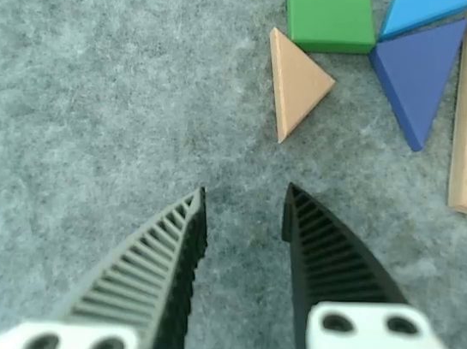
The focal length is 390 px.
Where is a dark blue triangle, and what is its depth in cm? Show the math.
Position in the image: (412, 65)
Opposite edges: (370, 60), (443, 86)
Apparent size = √((443 - 370)² + (86 - 60)²) = 77 px
Physical size ≈ 3.1 cm
Depth = focal length · physical size / apparent size = 390 · 3.1 / 77 = 15.7 cm
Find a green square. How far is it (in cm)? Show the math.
Position in the image: (330, 16)
Opposite edges: (288, 10), (371, 13)
Apparent size = √((371 - 288)² + (13 - 10)²) = 83 px
Physical size ≈ 3.5 cm
Depth = focal length · physical size / apparent size = 390 · 3.5 / 83 = 16.4 cm
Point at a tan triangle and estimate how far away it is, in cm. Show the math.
Position in the image: (302, 83)
Opposite edges: (273, 85), (333, 80)
Apparent size = √((333 - 273)² + (85 - 80)²) = 60 px
Physical size ≈ 2.4 cm
Depth = focal length · physical size / apparent size = 390 · 2.4 / 60 = 15.6 cm
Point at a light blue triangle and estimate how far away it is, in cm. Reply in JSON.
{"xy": [422, 2], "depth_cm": 16.8}
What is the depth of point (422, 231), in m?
0.155
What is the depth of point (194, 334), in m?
0.137
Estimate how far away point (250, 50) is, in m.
0.165
